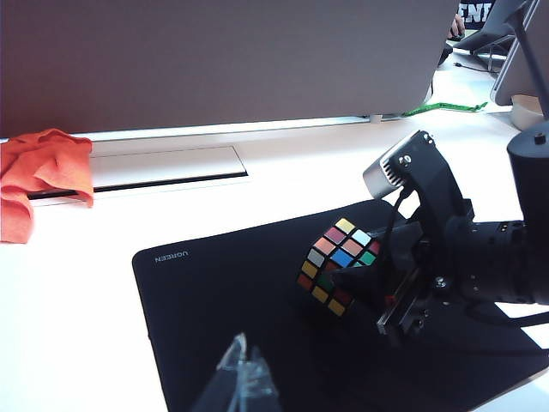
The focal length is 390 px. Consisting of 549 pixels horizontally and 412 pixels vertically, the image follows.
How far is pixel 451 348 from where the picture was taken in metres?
0.390

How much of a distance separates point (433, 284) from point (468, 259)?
2.9 cm

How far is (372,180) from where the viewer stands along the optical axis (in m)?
0.278

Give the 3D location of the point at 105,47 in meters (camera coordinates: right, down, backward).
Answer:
(-0.239, -0.217, -0.532)

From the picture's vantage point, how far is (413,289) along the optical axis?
0.893 ft

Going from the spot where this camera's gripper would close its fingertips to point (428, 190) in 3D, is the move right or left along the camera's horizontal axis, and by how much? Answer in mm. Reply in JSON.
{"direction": "right", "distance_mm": 110}

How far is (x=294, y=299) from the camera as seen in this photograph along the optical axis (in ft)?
1.356

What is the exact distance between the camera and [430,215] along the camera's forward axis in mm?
274

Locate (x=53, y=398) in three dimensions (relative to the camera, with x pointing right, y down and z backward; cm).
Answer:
(-18.3, 15.4, -31.2)

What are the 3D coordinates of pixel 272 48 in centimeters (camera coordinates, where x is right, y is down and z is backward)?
(-1.5, -25.0, -61.6)

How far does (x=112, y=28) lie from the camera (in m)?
0.520

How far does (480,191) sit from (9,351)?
0.652 metres

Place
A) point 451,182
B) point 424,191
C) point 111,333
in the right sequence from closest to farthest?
1. point 424,191
2. point 451,182
3. point 111,333

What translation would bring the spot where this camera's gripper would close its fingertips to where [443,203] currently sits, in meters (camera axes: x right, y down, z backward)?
(0.124, -0.040, -0.184)

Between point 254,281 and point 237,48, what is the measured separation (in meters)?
0.368

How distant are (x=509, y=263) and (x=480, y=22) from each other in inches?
74.35

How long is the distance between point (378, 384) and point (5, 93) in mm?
583

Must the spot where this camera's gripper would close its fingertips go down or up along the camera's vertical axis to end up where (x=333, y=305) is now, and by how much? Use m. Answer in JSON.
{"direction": "down", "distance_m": 0.055}

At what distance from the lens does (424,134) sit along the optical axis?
28.6 cm

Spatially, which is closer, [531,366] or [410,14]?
[531,366]

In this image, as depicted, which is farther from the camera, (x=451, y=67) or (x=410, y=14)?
(x=451, y=67)

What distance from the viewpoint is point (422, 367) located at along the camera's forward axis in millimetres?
368

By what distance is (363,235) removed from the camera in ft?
1.219

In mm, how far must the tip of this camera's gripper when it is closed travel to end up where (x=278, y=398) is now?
264

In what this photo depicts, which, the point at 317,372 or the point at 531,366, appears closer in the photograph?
the point at 317,372

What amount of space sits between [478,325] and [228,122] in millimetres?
485

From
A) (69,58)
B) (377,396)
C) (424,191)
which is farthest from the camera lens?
(69,58)
